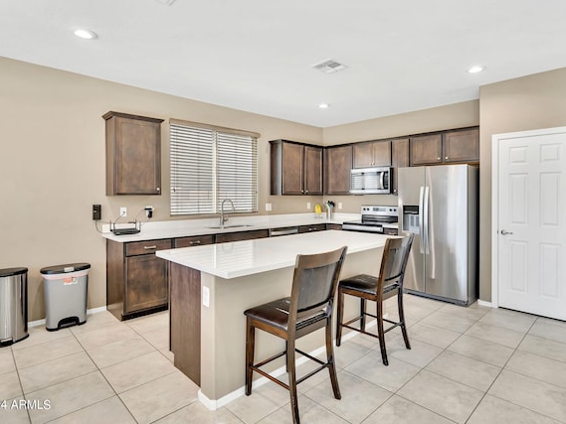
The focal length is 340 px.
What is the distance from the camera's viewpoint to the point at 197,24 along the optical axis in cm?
276

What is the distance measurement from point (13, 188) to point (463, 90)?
5.31 metres

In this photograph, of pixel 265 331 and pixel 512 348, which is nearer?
pixel 265 331

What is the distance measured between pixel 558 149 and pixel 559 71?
83 cm

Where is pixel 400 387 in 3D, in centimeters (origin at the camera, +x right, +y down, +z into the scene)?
(84, 126, 239)

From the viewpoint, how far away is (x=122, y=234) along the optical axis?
3997mm

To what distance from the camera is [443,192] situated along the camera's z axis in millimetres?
4299

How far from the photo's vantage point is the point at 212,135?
5.13 metres

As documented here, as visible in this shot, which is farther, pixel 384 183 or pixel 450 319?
pixel 384 183

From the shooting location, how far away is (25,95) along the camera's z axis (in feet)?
11.8

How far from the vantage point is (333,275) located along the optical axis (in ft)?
7.17

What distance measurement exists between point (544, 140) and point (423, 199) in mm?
1465

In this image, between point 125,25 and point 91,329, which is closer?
point 125,25

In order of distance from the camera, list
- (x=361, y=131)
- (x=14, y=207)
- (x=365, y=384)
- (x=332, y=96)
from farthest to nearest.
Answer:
(x=361, y=131) → (x=332, y=96) → (x=14, y=207) → (x=365, y=384)

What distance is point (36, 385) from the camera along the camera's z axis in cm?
250

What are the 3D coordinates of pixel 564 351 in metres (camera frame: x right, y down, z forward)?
(2.51, 1.24, 2.90)

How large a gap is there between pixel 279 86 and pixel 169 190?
2010 mm

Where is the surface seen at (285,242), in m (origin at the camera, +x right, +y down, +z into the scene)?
(0.03, 0.28, 3.07)

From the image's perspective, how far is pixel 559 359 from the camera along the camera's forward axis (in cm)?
274

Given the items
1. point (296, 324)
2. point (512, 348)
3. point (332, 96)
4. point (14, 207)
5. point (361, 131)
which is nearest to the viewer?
point (296, 324)

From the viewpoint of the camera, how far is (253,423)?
204cm

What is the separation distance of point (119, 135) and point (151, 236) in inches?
47.3

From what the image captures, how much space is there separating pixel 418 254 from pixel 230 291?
10.6 feet
